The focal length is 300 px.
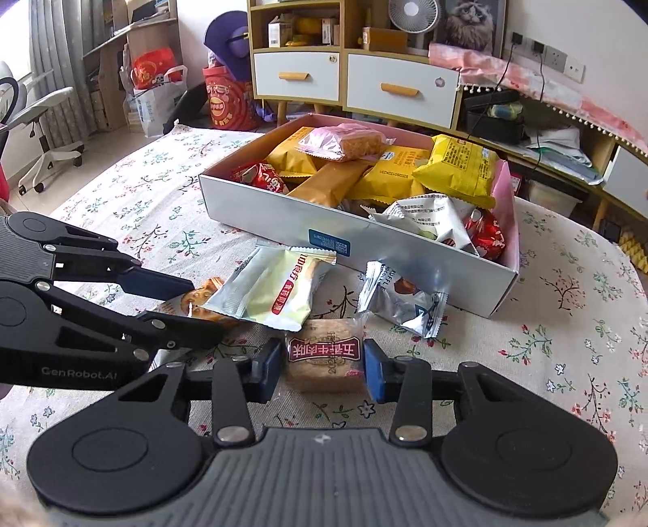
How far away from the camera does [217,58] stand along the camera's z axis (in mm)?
1008

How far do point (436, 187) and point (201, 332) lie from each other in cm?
17.9

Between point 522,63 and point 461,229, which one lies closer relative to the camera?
point 461,229

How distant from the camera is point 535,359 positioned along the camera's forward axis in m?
0.16

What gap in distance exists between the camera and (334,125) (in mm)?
339

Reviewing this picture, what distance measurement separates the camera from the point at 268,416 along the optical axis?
143 millimetres

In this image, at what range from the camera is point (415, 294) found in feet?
0.58

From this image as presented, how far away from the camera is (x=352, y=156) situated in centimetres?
25.0

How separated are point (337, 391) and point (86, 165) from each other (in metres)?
1.90

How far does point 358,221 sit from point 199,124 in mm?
1580

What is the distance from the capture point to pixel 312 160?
266mm

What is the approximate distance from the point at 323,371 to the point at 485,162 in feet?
0.62

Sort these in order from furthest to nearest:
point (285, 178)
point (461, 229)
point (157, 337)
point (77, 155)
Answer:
point (77, 155)
point (285, 178)
point (461, 229)
point (157, 337)

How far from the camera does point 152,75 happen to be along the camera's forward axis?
3.649 ft

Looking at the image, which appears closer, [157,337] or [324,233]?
[157,337]

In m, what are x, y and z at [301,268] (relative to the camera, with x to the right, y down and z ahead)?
(-0.013, -0.004, 0.195)

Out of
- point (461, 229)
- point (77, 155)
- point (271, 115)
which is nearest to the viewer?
point (461, 229)

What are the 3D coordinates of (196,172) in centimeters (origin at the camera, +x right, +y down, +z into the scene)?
(-15.3, -12.7, 33.4)

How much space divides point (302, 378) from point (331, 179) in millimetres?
156

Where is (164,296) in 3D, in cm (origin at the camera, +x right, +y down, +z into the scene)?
(-10.6, 1.4, 18.4)

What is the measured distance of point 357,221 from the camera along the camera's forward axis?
0.18 m

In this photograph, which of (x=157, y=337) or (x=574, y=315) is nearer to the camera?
(x=157, y=337)

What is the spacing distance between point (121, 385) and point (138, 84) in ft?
5.75
